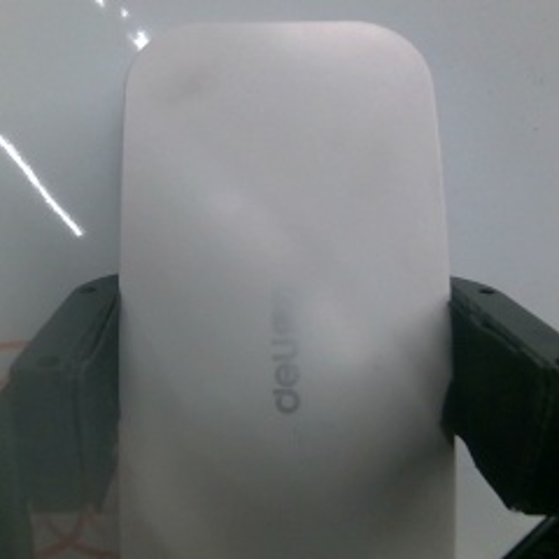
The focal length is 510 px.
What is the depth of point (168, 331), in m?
0.088
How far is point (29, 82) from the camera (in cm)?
12.7
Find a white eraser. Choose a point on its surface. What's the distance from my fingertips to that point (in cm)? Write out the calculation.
Where the fingertips would meet: at (274, 308), depth ≈ 11.2 cm
White eraser: at (287, 457), depth ≈ 8.5 cm
Forward = object depth - fingertip depth = 8.5 - 11.2 = -2.7 cm
Right of the fingertips ≈ 0.0 cm
Down from the fingertips ≈ 2.4 cm
Distance = sqrt(forward^2 + right^2 + down^2) = sqrt((-2.7)^2 + 0.0^2 + 2.4^2) = 3.6 cm
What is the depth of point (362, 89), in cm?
9.6
